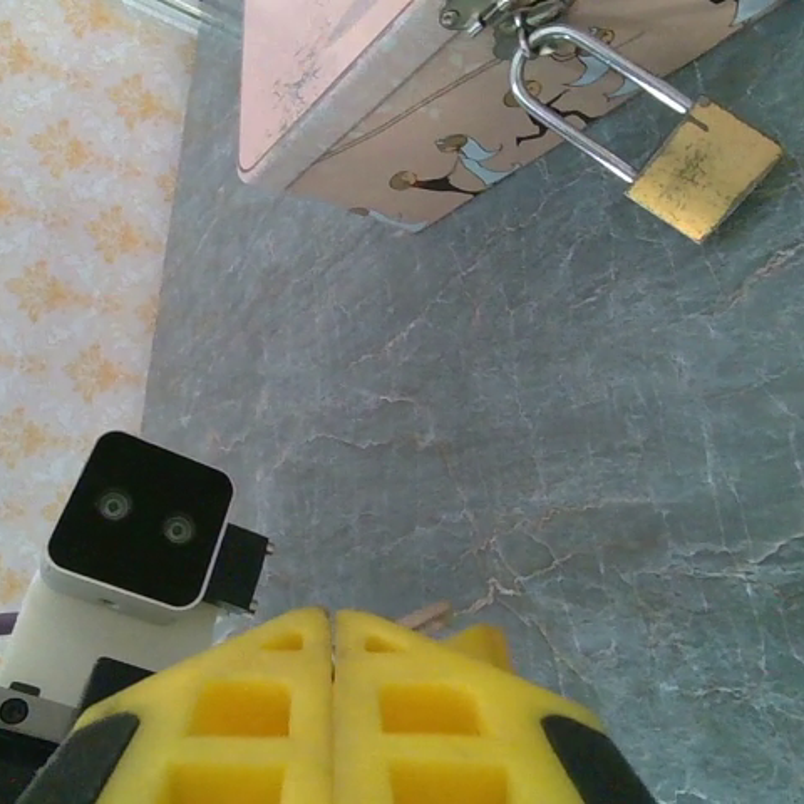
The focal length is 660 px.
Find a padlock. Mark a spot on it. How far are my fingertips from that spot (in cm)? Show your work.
Where the fingertips would meet: pixel (341, 642), depth ≈ 9.3 cm
Padlock: pixel (717, 158), depth ≈ 16.9 cm
Ahead = object depth - fingertip depth = 16.9 - 9.3 = 7.6 cm
Right of the fingertips ≈ 9.9 cm
Down from the fingertips ≈ -9.7 cm
Total distance = sqrt(ahead^2 + right^2 + down^2) = sqrt(7.6^2 + 9.9^2 + (-9.7)^2) = 15.8 cm
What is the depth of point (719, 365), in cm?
17.9
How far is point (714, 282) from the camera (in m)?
0.184
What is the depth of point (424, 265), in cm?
29.1
